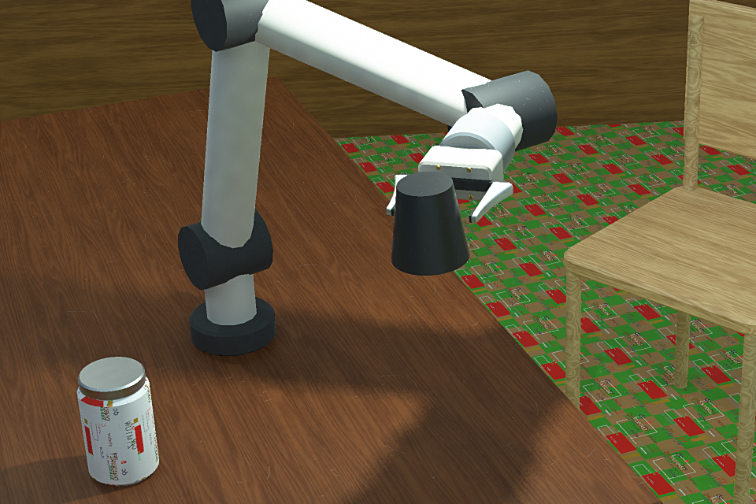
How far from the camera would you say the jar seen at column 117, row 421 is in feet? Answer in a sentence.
Measured from the camera, the jar seen at column 117, row 421 is 6 ft away.
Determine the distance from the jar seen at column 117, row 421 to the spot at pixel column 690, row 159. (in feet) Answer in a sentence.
From the jar seen at column 117, row 421 to the spot at pixel column 690, row 159 it is 5 ft.
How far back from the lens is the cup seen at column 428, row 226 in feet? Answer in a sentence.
The z-distance from the camera to the cup seen at column 428, row 226 is 5 ft.
